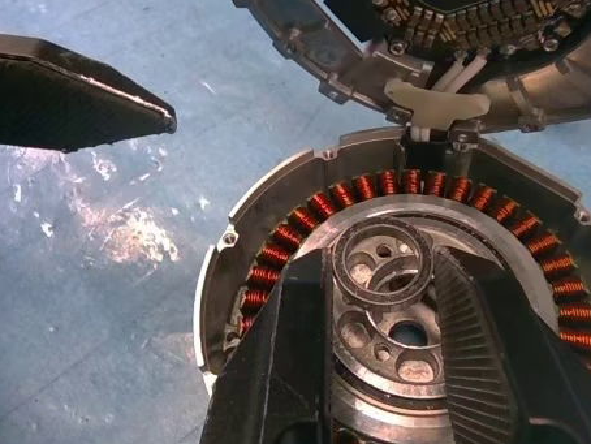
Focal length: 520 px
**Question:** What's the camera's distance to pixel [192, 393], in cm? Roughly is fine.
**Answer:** Its depth is about 14 centimetres.

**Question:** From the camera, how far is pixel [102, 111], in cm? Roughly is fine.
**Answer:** Pixel [102, 111] sits about 11 centimetres away.

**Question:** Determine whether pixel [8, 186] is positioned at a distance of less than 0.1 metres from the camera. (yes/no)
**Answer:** No

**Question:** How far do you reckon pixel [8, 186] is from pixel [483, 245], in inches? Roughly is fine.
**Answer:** Close to 6 inches.

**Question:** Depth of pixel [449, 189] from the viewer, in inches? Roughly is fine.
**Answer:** Approximately 5 inches.

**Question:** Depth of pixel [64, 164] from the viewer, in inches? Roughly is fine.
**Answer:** Around 7 inches.

